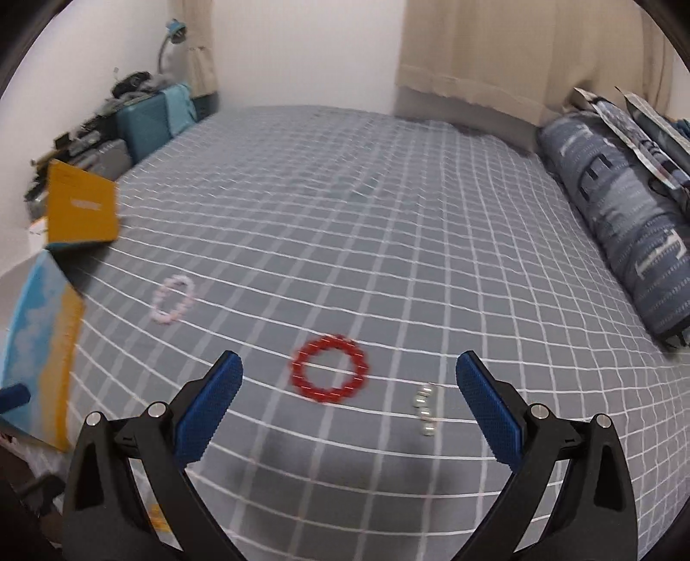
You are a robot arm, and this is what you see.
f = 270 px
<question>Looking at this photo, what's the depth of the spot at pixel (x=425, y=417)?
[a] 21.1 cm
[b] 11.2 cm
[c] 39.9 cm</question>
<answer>[a]</answer>
